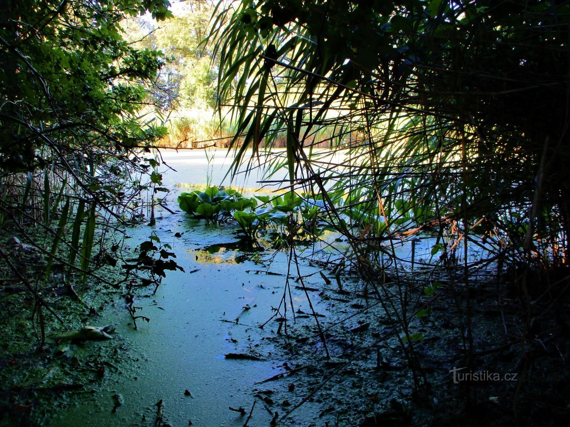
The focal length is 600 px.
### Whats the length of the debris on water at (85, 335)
33 cm

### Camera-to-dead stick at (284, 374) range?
272 cm

